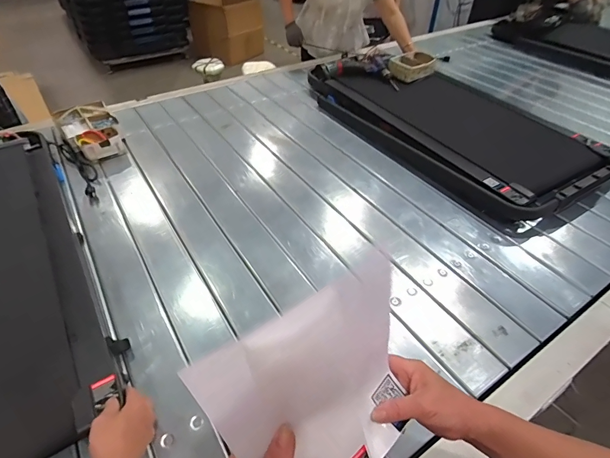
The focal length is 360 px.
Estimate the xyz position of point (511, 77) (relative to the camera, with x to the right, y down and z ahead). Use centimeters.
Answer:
(107.6, -79.3, 191.0)

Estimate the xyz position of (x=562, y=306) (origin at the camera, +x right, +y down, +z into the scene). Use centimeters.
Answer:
(56.6, 17.1, 80.7)

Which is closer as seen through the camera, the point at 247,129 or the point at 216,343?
the point at 216,343

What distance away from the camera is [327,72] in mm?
1599

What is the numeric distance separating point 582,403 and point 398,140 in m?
1.442

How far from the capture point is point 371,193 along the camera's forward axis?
44.77 inches

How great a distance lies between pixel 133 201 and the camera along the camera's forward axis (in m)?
1.065

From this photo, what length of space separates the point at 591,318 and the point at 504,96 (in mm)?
1233

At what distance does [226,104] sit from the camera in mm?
1541

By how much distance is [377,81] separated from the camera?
4.901ft

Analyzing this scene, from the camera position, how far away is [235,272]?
86.1cm

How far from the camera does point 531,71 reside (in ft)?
6.424

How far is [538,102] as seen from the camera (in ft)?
5.439

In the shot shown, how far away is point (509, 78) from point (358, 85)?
950 mm

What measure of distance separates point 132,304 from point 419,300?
637 mm

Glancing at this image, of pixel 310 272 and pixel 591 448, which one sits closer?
pixel 591 448

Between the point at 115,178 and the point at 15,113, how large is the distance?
2.223 feet

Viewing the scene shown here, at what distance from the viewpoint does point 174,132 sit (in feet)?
4.523

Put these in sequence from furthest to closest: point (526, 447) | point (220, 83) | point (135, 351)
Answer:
point (220, 83)
point (135, 351)
point (526, 447)

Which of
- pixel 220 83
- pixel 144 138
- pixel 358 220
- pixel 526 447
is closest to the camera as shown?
pixel 526 447

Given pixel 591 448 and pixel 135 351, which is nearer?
pixel 591 448

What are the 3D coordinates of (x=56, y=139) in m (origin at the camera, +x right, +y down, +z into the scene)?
(-0.908, -0.326, 1.309)

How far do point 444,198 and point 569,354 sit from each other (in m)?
0.503
